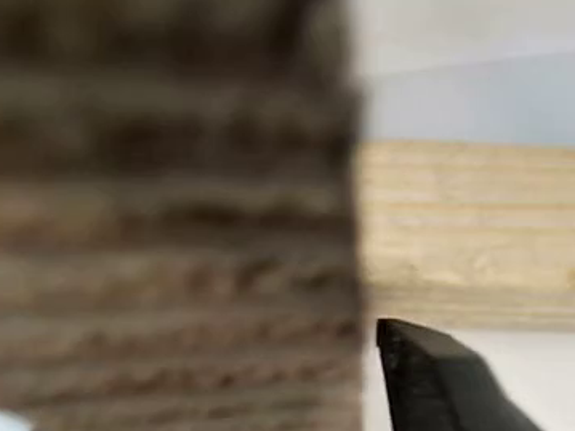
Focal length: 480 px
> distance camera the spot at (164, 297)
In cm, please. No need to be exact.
~5 centimetres
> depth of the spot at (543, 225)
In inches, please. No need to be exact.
~5 inches
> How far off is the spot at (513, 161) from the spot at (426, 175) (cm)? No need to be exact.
~2 centimetres
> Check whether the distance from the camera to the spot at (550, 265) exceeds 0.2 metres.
Nope
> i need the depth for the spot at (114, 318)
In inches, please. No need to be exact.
~2 inches
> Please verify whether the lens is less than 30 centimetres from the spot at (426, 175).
Yep
